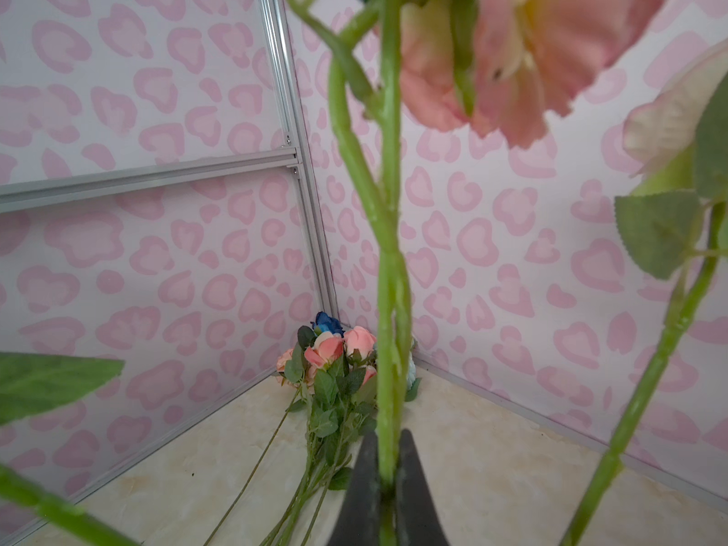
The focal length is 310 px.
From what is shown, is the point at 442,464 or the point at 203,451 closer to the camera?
the point at 442,464

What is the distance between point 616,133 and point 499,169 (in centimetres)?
13.0

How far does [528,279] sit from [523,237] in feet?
0.188

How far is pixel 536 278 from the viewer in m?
0.417

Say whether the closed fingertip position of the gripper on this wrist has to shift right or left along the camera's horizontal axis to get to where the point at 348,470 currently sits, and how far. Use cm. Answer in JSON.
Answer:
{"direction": "left", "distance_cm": 2.5}

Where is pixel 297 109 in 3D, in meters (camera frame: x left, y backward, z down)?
(0.135, -0.643, -0.316)

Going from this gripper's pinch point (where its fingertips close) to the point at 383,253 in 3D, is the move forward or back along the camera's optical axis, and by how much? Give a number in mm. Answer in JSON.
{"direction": "back", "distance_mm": 30}

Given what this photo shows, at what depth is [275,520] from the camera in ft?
1.280

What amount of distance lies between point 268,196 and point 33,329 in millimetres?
407

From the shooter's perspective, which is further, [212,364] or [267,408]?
[212,364]

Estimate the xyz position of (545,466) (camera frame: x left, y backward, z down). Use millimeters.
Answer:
(-242, -387, 239)

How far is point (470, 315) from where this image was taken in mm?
517

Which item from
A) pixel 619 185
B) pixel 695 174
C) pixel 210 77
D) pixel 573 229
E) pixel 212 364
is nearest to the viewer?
pixel 695 174

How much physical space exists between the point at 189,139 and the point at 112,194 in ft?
0.475

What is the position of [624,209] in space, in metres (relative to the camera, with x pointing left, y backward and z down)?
(-0.123, -0.135, -0.028)

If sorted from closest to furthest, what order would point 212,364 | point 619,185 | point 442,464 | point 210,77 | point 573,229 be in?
point 619,185 → point 573,229 → point 442,464 → point 210,77 → point 212,364

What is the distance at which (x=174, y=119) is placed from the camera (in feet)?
1.767

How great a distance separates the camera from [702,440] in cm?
33.4

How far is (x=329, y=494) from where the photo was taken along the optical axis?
40.8 cm

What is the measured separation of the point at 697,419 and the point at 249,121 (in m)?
0.808

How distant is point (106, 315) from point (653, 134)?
690mm

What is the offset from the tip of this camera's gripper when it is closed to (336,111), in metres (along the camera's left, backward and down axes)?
(0.011, 0.032, -0.081)

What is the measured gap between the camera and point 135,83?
49.7 cm

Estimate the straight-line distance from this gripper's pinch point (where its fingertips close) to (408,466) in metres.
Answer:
0.020

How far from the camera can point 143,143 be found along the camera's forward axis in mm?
516

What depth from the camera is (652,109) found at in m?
0.144

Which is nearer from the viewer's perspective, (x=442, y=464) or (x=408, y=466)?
(x=408, y=466)
